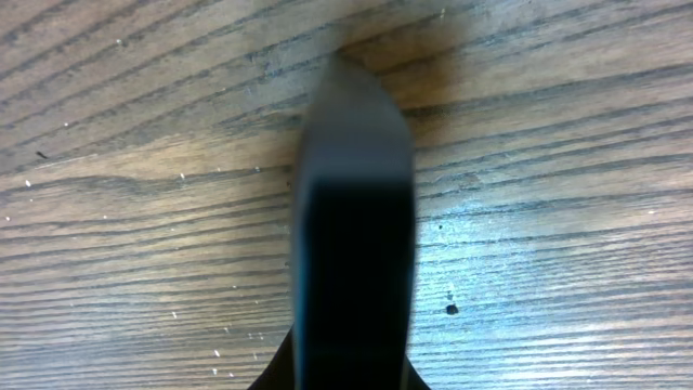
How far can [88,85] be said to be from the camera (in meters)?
0.096

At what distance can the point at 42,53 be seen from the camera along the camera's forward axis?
9.4 centimetres

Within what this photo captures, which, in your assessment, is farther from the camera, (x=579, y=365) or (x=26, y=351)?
(x=26, y=351)

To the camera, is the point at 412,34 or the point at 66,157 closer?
the point at 412,34

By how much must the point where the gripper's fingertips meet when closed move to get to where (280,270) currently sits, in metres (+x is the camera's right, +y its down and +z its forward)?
(-0.021, -0.009, 0.020)

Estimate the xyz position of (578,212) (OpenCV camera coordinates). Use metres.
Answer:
(0.063, 0.005, 0.095)

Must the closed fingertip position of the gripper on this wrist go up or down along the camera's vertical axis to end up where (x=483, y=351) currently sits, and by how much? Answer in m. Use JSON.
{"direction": "down", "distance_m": 0.019}

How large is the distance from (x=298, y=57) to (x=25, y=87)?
0.080m

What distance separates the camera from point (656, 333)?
0.355 feet

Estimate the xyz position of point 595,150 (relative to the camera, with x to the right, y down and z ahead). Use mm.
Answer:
(62, -12, 87)

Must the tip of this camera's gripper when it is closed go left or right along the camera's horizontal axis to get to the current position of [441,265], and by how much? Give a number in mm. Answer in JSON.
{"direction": "right", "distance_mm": 30}

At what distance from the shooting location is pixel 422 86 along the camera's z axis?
0.283 ft

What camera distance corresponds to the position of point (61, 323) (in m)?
0.141

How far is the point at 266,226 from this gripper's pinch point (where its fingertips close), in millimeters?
37

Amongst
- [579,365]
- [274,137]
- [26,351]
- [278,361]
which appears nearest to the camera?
[278,361]

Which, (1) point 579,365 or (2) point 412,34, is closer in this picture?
(2) point 412,34

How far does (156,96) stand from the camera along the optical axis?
0.096 meters

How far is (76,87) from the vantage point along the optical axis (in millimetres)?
97

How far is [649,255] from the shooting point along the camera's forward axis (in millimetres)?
98

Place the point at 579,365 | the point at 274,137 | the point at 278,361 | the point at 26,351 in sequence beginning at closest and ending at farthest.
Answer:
the point at 278,361 → the point at 274,137 → the point at 579,365 → the point at 26,351

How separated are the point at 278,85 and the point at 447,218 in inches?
2.31

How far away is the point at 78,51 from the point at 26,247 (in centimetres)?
7.9

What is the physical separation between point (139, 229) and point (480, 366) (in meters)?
0.126

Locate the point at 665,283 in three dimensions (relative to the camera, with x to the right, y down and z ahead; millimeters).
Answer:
(92, 25, 101)

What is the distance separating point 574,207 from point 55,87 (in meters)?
0.147

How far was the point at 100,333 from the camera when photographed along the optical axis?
0.141 metres

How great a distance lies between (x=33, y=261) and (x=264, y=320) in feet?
0.291
